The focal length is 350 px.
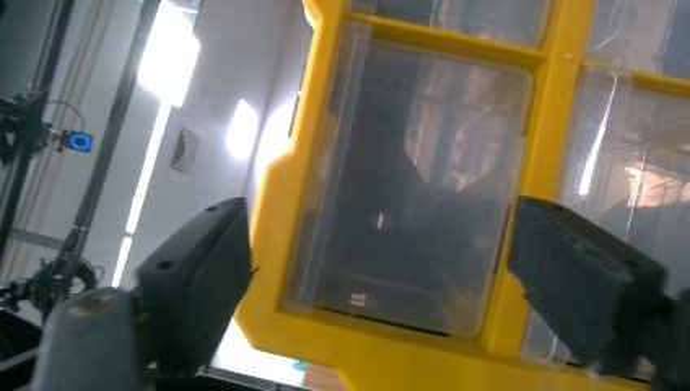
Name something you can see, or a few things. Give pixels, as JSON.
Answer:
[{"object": "clear drawer", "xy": [407, 181]}]

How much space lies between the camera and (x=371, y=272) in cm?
14.3

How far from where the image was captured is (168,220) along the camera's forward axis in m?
2.802

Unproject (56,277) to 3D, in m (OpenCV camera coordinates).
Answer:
(-1.128, 0.320, 1.366)

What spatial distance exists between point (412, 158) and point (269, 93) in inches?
159.96

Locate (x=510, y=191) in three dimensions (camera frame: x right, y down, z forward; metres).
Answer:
(0.066, -0.002, 0.142)

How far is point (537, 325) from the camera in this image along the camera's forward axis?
0.436 ft

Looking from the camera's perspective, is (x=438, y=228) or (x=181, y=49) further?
(x=181, y=49)

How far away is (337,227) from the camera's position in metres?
0.143

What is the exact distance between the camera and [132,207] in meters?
2.400

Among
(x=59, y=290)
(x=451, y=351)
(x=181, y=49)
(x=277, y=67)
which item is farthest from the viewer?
(x=277, y=67)

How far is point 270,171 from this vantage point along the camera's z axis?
0.442 feet

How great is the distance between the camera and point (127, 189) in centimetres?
233.5

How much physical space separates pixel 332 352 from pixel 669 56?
0.586 feet

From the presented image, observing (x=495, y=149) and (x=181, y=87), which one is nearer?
(x=495, y=149)

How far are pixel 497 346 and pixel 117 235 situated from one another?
2.690 m

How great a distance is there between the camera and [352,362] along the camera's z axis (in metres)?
0.131

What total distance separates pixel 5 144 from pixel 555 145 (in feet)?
4.812
